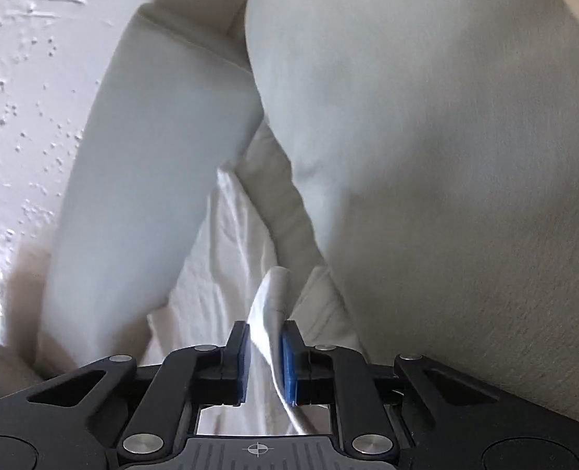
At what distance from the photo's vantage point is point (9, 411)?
0.05 metres

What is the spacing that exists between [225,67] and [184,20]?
10.4 cm

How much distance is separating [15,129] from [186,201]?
404 mm

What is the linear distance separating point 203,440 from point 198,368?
0.03 metres

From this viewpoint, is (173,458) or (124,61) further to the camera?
(124,61)

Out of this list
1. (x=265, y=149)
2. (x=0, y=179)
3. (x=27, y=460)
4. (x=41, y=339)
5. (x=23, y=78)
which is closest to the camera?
(x=27, y=460)

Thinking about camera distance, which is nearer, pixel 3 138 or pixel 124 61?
pixel 124 61

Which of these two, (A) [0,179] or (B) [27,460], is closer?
(B) [27,460]

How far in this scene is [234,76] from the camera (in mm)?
466

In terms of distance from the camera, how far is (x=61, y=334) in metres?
0.79

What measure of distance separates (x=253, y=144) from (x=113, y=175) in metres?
0.25

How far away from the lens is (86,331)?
2.467 ft

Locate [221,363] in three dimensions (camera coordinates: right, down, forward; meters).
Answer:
(-0.017, 0.033, 0.094)

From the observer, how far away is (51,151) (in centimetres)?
63.3

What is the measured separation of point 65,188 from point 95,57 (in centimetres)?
28.1

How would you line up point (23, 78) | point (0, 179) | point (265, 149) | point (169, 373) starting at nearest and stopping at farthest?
1. point (169, 373)
2. point (265, 149)
3. point (23, 78)
4. point (0, 179)

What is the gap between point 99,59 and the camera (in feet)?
1.81

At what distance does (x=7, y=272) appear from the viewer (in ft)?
2.55

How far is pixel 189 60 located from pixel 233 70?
6.5 centimetres

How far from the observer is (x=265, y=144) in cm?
45.3

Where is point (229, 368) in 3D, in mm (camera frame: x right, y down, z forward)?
(-15, 33, 92)

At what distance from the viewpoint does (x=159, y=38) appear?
0.46 metres

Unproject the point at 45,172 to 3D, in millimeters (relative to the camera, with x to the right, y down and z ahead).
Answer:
(-487, -130, 656)
